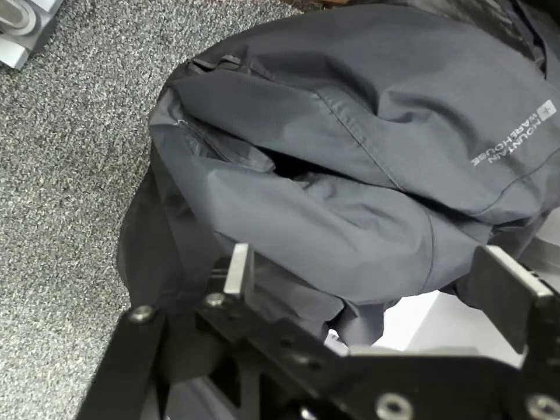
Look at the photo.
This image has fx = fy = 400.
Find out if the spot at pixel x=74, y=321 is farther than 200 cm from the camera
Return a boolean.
false
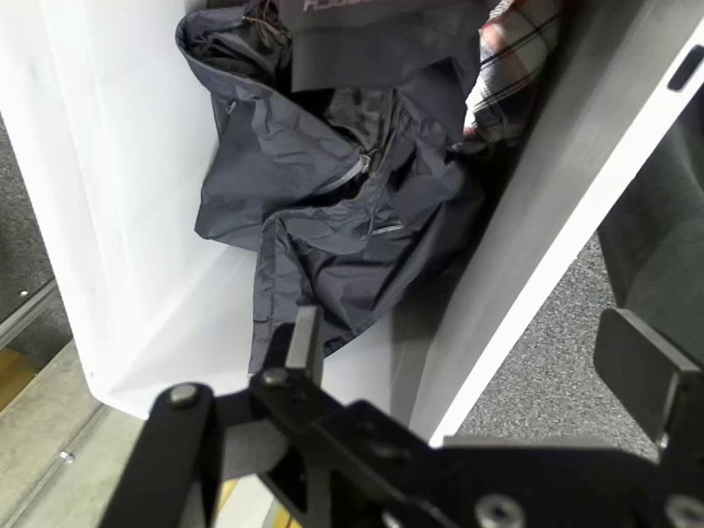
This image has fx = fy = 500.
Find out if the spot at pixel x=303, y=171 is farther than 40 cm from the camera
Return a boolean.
true
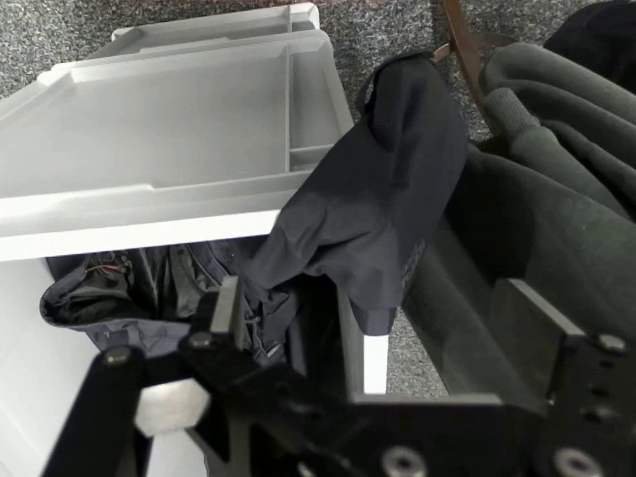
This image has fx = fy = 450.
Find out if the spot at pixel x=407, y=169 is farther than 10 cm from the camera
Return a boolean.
true
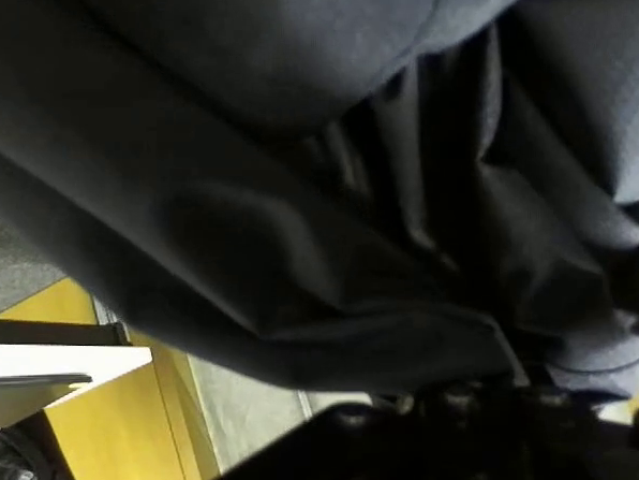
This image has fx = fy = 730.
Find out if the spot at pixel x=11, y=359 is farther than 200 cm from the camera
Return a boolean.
false
